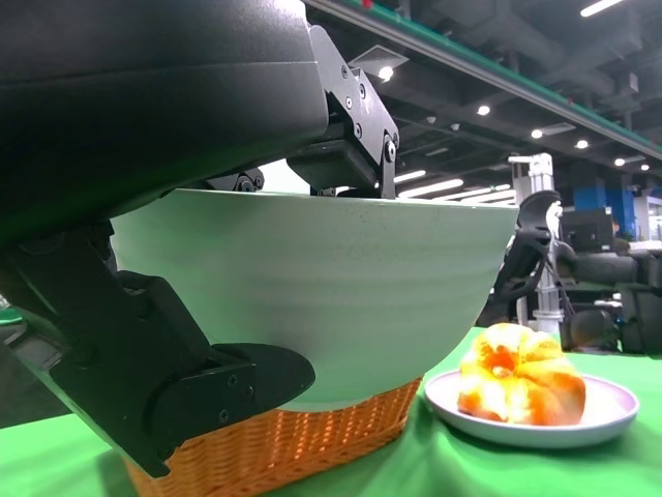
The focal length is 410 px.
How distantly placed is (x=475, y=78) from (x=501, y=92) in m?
0.422

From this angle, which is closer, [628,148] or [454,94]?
[454,94]

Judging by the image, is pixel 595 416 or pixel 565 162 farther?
pixel 565 162

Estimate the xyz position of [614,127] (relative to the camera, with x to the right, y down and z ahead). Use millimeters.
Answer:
(3850, -1683, 5554)

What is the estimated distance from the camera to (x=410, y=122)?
5.560 meters

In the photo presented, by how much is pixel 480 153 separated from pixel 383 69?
218.3 centimetres

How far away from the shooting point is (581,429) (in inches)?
12.56

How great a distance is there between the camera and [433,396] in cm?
43.2

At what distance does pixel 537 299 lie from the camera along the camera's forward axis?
8.485 ft

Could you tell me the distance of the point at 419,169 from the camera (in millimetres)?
6026

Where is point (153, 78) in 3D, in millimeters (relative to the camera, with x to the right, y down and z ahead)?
(-23, -22, 50)

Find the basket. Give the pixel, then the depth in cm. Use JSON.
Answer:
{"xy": [280, 445], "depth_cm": 28.5}

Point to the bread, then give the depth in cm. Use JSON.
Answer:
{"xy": [519, 375], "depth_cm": 35.7}

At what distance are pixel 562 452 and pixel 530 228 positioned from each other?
5.941 ft

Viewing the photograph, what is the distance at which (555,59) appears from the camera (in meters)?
4.573

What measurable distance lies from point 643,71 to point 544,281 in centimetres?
413.0

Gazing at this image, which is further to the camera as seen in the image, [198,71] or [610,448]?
[610,448]

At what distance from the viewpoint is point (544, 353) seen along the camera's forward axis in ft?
1.183

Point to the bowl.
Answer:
[331, 285]

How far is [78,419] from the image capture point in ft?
1.456
